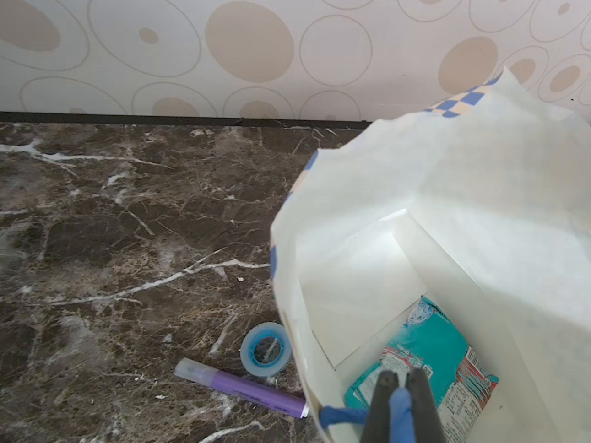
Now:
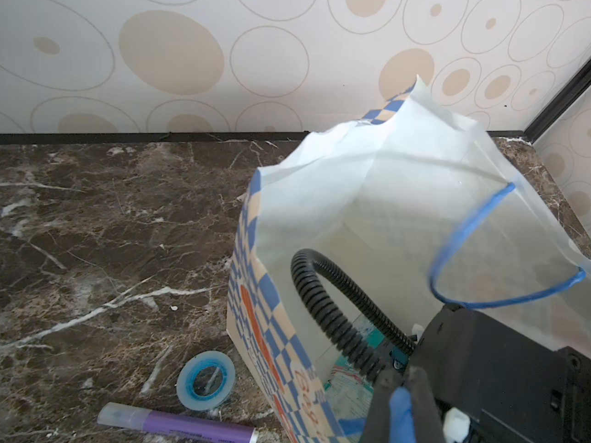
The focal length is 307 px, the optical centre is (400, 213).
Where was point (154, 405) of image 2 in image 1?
[221, 366]
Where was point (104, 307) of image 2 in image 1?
[183, 272]
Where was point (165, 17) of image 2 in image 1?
[245, 7]
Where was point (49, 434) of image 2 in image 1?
[137, 378]
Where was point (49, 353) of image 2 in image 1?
[138, 308]
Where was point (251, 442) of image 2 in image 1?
[303, 413]
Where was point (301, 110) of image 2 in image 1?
[361, 99]
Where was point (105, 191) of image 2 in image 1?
[187, 168]
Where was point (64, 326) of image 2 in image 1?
[151, 285]
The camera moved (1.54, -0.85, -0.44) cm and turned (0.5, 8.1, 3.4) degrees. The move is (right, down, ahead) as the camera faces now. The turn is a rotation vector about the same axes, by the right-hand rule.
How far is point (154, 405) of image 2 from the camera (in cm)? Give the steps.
In image 1: (221, 366)
Lens distortion: small, but non-square pixels can throw off triangulation
Depth by eye ≈ 28.9 cm
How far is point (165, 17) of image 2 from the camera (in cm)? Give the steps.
In image 1: (245, 7)
Lens distortion: small, but non-square pixels can throw off triangulation
Depth by eye ≈ 34.0 cm
